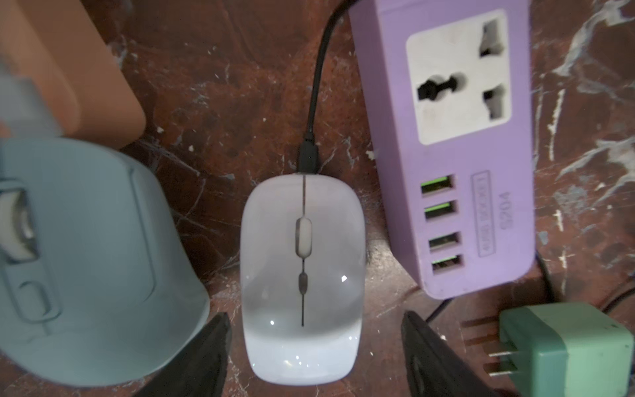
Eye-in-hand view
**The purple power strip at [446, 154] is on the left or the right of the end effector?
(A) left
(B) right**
(B) right

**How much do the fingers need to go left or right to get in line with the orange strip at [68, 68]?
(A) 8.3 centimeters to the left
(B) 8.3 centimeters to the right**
(A) 8.3 centimeters to the left

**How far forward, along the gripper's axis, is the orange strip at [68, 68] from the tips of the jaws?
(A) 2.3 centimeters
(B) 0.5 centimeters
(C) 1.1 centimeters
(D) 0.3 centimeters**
(A) 2.3 centimeters

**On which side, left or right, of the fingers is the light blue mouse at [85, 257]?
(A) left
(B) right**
(A) left

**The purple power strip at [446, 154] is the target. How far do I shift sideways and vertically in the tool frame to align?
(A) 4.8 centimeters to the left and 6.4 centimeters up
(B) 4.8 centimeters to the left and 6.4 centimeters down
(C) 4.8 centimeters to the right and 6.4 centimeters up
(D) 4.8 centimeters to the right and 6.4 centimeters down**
(C) 4.8 centimeters to the right and 6.4 centimeters up

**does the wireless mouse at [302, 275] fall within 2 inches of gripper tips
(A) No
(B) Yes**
(B) Yes

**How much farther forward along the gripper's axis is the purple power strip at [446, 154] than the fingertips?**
1.7 centimeters

